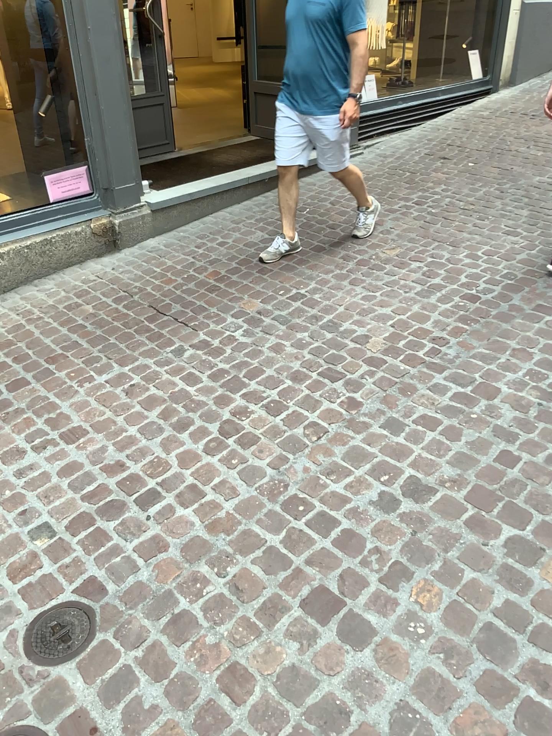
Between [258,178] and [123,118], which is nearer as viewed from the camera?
[123,118]

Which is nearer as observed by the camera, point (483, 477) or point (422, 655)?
point (422, 655)

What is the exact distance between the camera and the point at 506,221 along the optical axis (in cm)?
392

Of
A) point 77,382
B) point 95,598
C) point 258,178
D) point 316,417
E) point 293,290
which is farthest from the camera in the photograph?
point 258,178

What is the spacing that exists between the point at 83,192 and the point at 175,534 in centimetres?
259

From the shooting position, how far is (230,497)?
2.12m

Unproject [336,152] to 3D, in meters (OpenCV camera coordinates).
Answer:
(0.35, -1.18, 3.48)

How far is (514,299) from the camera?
308 centimetres

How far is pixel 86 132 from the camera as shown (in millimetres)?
3641

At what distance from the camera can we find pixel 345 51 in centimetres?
320

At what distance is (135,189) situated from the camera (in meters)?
3.98

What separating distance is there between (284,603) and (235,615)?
14 cm

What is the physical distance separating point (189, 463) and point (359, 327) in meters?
1.15

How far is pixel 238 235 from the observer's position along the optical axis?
403 centimetres

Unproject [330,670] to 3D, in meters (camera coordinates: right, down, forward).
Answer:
(0.14, 0.79, 1.56)

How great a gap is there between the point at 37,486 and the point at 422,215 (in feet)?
9.87

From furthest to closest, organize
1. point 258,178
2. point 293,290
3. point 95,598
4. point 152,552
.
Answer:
point 258,178, point 293,290, point 152,552, point 95,598

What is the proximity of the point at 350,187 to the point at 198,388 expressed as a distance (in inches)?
71.0

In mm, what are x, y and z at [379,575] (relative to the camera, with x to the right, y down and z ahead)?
(306, 629, 1788)

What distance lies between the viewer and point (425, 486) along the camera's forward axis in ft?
6.82

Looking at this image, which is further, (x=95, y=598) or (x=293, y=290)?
(x=293, y=290)

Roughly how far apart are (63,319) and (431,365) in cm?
192

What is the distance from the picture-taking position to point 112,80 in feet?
11.6
